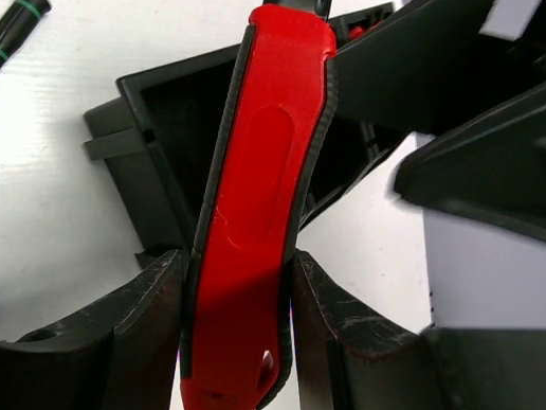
How much farther the point at (124, 11) is than the point at (48, 260) from the camera: 4.5 cm.
Depth-wise, of the point at (46, 102) and the point at (200, 376), the nearer is the point at (200, 376).
From where the picture was taken, the point at (397, 90) is about 18.1 cm away.
